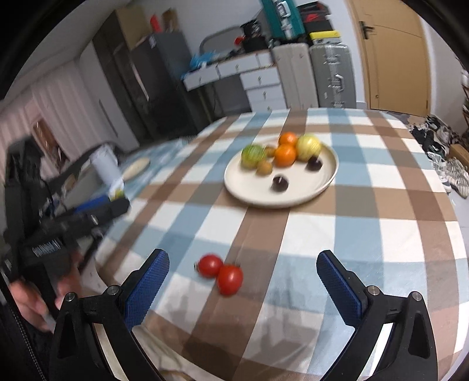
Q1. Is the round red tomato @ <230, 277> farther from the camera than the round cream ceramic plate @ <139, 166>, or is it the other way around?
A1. the round cream ceramic plate

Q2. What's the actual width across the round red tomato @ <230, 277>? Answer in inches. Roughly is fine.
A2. about 1 inch

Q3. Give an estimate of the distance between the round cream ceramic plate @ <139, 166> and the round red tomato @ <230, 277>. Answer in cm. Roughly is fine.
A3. about 99 centimetres

